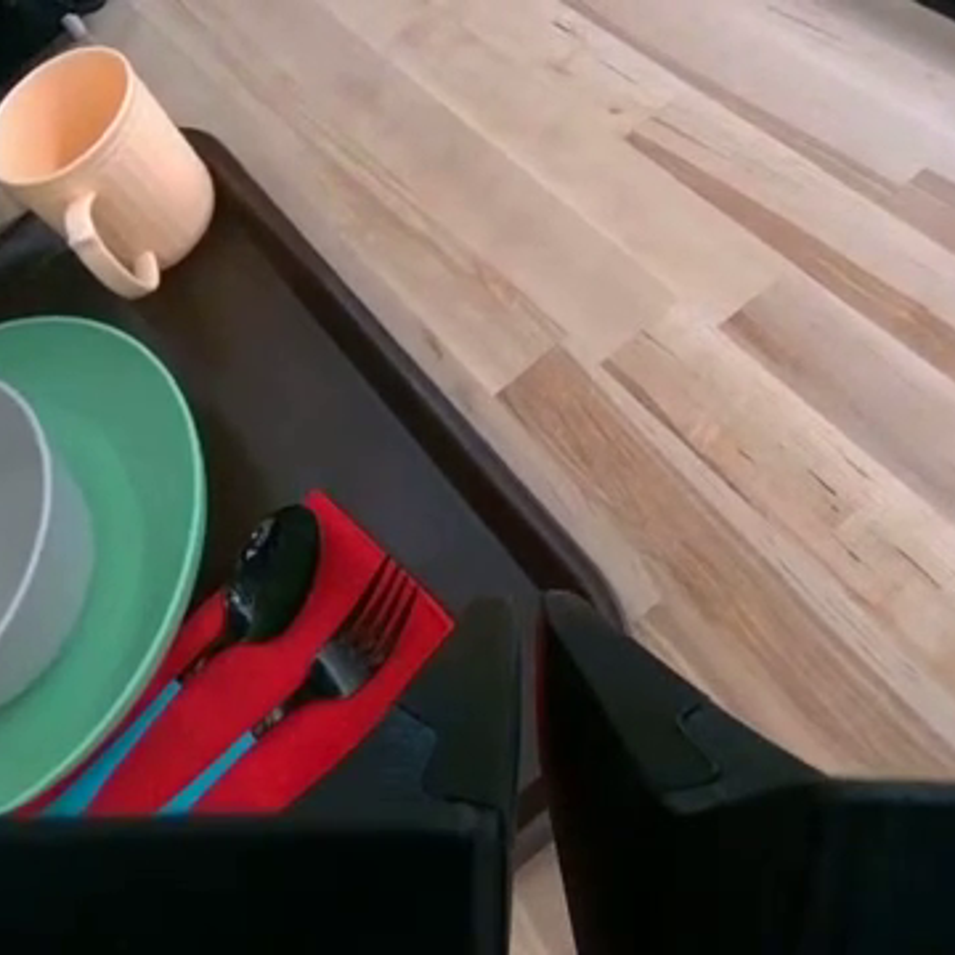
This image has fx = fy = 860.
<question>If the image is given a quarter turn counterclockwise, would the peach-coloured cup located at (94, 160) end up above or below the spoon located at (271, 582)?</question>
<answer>below</answer>
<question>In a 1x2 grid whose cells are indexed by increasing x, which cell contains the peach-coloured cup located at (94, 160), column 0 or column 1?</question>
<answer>column 0</answer>
